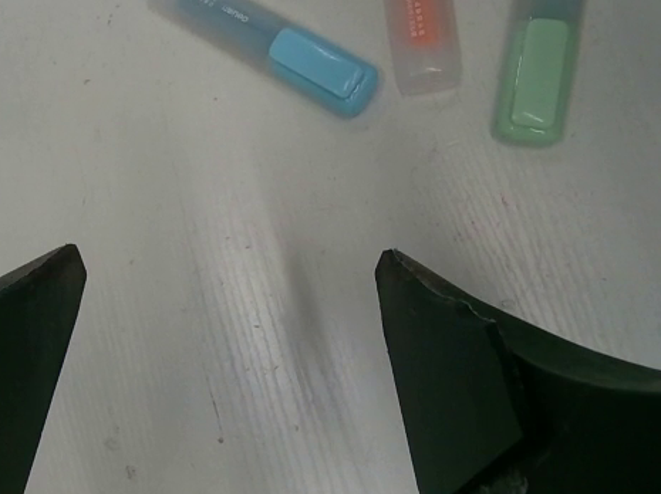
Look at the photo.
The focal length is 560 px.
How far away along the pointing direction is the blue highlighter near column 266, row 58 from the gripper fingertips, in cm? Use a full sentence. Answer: Projected onto the approach axis, the distance from the fingertips to the blue highlighter near column 266, row 58 comes to 12.1 cm.
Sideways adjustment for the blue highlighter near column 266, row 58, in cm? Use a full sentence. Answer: The side offset from the fingertips to the blue highlighter near column 266, row 58 works out to 1.2 cm to the right.
